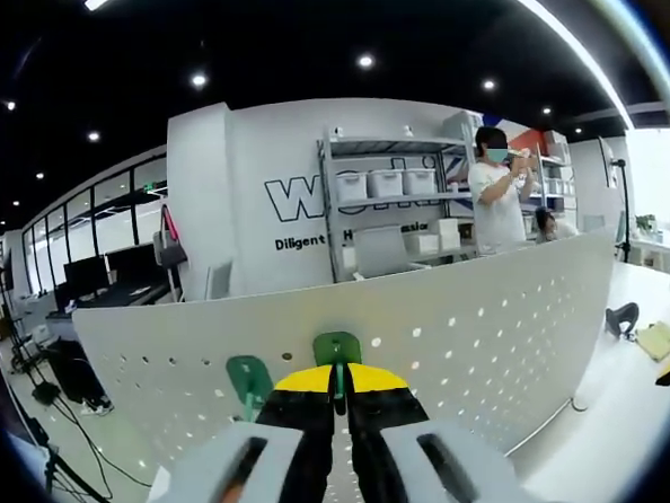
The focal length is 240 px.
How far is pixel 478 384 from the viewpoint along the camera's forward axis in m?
0.152

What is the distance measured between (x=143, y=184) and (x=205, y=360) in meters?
3.832

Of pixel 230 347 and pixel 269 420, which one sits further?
pixel 230 347

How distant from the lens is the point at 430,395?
144mm

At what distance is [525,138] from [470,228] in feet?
8.009

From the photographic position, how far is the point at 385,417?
0.194ft

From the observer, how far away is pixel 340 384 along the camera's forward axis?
104 millimetres

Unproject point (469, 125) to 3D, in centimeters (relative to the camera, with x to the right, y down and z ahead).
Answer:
(150.1, -140.7, 208.3)

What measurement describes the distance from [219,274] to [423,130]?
109.29 inches

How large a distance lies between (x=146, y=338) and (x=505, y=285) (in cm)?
25.0

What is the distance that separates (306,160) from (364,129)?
0.789m

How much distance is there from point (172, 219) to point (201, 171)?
578 millimetres

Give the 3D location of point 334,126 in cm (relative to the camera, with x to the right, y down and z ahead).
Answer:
(-0.7, -141.3, 245.0)

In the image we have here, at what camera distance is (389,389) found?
77mm

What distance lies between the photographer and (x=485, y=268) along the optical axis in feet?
0.441

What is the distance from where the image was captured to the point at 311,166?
2.470 meters

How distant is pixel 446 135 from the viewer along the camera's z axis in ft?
8.146

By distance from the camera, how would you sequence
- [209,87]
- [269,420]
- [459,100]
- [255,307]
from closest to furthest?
[269,420], [255,307], [209,87], [459,100]

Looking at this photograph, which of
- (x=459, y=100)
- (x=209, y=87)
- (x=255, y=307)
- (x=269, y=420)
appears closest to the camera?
(x=269, y=420)

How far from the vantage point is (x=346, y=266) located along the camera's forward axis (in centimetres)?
216.2

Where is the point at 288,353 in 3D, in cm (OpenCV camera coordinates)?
(-2.6, 5.7, 12.3)

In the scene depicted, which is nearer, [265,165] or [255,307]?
[255,307]

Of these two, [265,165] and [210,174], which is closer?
[210,174]
